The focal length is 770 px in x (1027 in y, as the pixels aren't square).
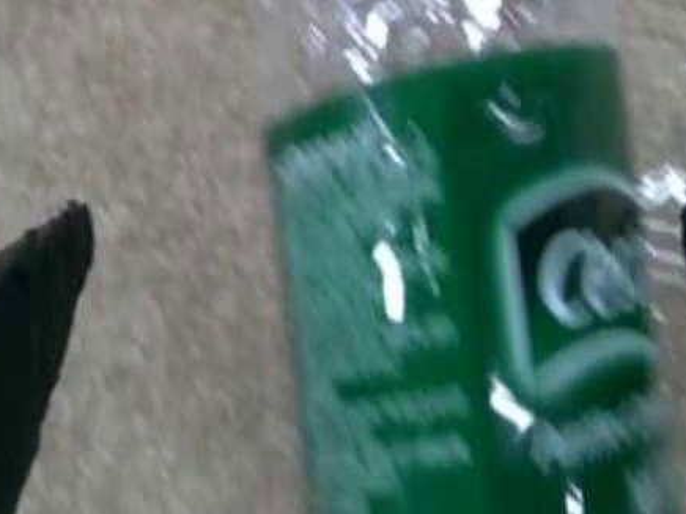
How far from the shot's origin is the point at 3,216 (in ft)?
0.562

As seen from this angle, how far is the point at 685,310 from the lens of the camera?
6.55 inches

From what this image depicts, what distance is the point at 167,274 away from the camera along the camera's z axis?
0.170 metres

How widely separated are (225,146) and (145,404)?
4.7 centimetres

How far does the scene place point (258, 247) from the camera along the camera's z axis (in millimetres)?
170

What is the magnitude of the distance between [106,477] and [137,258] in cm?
3.8

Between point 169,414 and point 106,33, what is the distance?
0.065 m

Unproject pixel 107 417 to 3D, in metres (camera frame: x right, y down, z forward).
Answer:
(-0.053, 0.027, 0.172)

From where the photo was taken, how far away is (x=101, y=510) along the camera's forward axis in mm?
173

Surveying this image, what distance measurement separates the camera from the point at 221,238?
0.170 metres

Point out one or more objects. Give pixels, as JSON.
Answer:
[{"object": "bottle", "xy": [466, 330]}]

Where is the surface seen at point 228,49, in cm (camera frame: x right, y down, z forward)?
(-2.5, -3.5, 16.9)

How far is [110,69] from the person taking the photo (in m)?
0.170

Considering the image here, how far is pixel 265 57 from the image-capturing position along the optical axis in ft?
0.552
